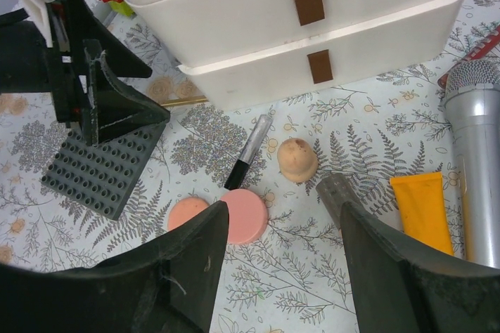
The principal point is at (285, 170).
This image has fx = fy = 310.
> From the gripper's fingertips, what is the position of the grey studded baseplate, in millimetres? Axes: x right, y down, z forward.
-233, -14, 217
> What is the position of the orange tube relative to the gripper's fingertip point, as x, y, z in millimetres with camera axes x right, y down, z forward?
121, -1, 127
